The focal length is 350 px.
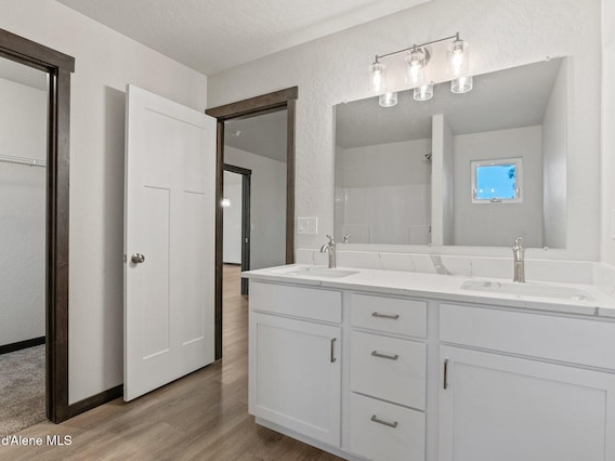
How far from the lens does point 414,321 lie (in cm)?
144

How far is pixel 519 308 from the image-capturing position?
48.9 inches

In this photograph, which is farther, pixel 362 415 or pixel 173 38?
pixel 173 38

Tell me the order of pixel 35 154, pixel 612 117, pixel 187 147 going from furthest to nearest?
pixel 35 154 > pixel 187 147 > pixel 612 117

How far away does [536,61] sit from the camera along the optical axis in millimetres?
1683

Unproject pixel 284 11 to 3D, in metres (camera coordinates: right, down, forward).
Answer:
(-0.14, -1.32, 2.08)

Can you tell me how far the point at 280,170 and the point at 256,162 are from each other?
1.90ft

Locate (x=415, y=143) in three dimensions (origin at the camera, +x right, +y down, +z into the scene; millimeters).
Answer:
(626, -506, 2012)

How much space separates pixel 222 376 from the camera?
2643mm

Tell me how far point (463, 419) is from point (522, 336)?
403 mm

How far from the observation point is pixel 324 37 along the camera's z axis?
2.31 metres

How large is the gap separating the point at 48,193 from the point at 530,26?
2.72 meters

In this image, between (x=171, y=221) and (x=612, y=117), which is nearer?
(x=612, y=117)

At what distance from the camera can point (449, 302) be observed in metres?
1.37

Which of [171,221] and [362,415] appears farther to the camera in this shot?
[171,221]

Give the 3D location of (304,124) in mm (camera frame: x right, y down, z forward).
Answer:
(-18, -727, 2385)

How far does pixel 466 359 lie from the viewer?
1336 mm

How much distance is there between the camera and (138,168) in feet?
7.38

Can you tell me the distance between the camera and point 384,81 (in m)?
2.08

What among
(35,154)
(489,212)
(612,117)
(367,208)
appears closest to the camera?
(612,117)

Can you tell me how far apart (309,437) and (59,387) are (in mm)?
1464

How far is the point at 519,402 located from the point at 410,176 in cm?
122

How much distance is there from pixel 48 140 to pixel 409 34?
2185 millimetres
